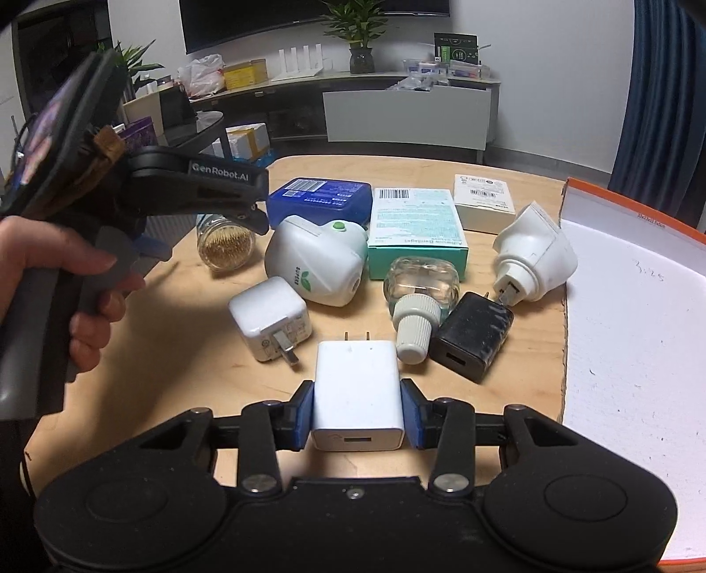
Q: Point to a grey ribbed cap.
A: [417, 304]
Q: Need depth of point [522, 57] from the camera.
A: 103.8 centimeters
Q: Locate a white lamp socket adapter and estimate the distance from the camera (cm).
A: [536, 256], 19.1 centimeters
Q: Find a flat white USB charger. Give the pixel, then the depth in cm.
A: [356, 384], 13.6 centimeters
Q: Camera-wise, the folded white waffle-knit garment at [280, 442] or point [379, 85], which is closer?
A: I don't see a folded white waffle-knit garment.
Q: Estimate the camera's range to the open orange-edged box at [636, 331].
A: 18.5 centimeters
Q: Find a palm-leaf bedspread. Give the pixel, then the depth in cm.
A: I don't see a palm-leaf bedspread.
Q: How far does the camera sit from point [294, 371]?
A: 19.1 centimeters
